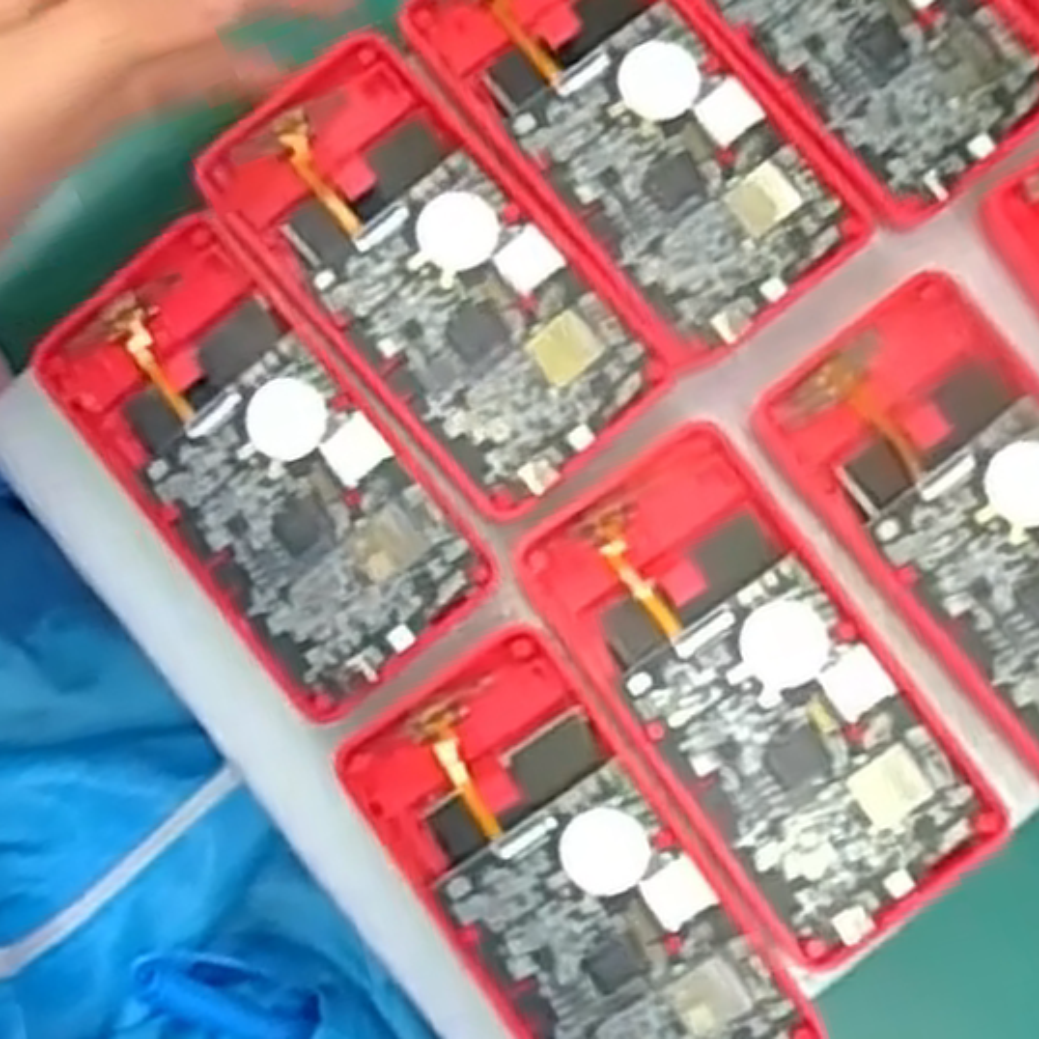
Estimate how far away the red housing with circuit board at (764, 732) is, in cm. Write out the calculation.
Edge pixels: (609, 483), (922, 908)
Physical span: about 12.5 cm
Apparent span = sqrt((922 - 609)^2 + (908 - 483)^2) = 528 px
Focal length: about 1520 px
Depth = focal length * physical span / apparent span = 1520 * 12.5 / 528 = 36.0 cm
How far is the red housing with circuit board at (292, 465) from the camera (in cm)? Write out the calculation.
Edge pixels: (116, 273), (416, 654)
Physical span: about 12.1 cm
Apparent span = sqrt((416 - 116)^2 + (654 - 273)^2) = 485 px
Depth = focal length * physical span / apparent span = 1520 * 12.1 / 485 = 37.9 cm
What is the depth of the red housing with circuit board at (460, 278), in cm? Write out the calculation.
Edge pixels: (274, 95), (593, 449)
Physical span: about 11.9 cm
Apparent span = sqrt((593 - 274)^2 + (449 - 95)^2) = 477 px
Depth = focal length * physical span / apparent span = 1520 * 11.9 / 477 = 37.9 cm
